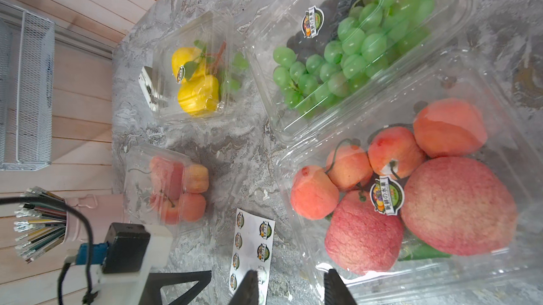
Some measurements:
The gap from the gripper tips to the sticker at (386, 193) is around 86 mm.
